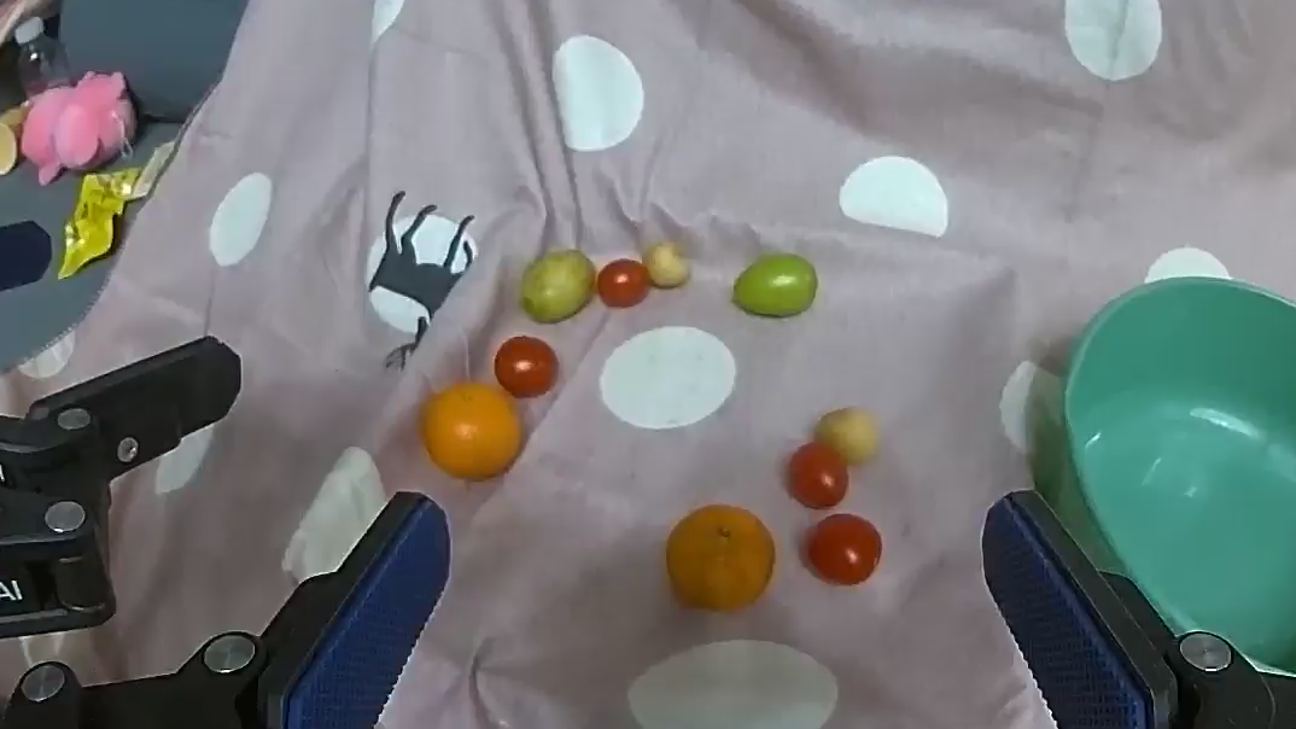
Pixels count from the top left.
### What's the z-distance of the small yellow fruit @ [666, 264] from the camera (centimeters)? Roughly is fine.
~41 cm

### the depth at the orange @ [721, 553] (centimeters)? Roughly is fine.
~26 cm

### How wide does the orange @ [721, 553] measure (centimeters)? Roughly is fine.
~4 cm

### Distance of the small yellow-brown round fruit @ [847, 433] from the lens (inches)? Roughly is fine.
~12 in

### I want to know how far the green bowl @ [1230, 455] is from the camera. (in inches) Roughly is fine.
~12 in

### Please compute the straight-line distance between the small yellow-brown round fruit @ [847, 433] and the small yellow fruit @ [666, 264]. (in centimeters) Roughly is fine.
~15 cm

